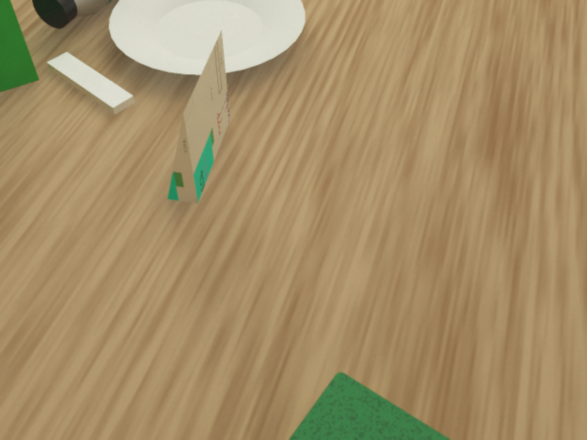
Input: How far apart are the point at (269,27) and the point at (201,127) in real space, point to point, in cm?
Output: 16
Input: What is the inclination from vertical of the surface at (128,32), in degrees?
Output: 74
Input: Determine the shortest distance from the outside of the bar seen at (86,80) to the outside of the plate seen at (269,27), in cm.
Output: 2
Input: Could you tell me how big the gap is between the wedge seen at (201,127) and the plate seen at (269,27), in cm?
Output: 3
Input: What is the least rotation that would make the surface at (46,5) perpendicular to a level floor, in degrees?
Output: 0
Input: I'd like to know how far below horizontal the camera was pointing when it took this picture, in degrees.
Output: 49
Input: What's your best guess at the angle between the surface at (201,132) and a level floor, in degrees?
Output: 90
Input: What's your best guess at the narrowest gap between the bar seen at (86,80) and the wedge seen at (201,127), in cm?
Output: 5
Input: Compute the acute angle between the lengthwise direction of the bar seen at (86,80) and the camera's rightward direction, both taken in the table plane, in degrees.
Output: 42
